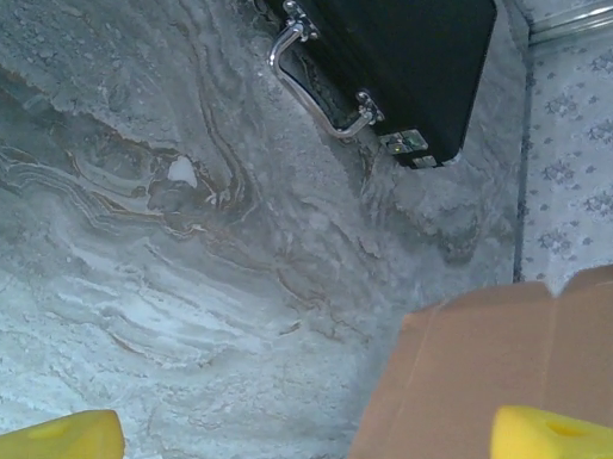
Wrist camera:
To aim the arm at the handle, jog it 0.4 centimeters to the left and 7.5 centimeters up.
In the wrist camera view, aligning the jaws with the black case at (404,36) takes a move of 7.9 centimeters to the right and 7.2 centimeters up.
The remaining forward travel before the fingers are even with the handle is 29.9 centimeters.
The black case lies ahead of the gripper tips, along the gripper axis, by 33.9 centimeters.
